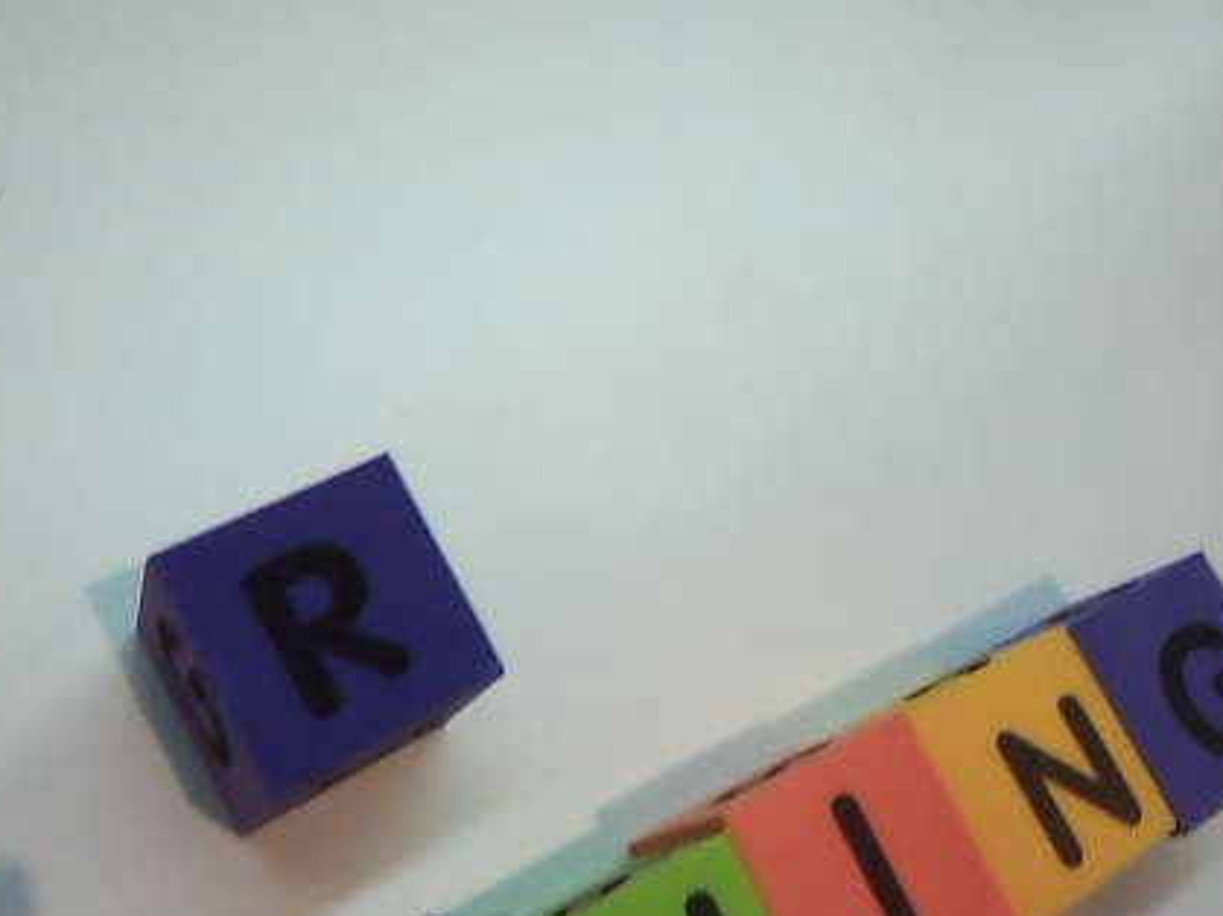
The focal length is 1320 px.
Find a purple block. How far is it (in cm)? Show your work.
Position in the image: (310, 628)
Opposite edges: (252, 516), (372, 756)
Apparent span = √((372 - 252)² + (756 - 516)²) = 268 px
Actual span ≈ 5.0 cm
Distance from the camera = focal length × actual span / apparent span = 1320 × 5.0 / 268 = 24.6 cm
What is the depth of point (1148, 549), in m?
0.389
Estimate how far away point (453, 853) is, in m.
0.289
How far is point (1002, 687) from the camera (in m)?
0.293
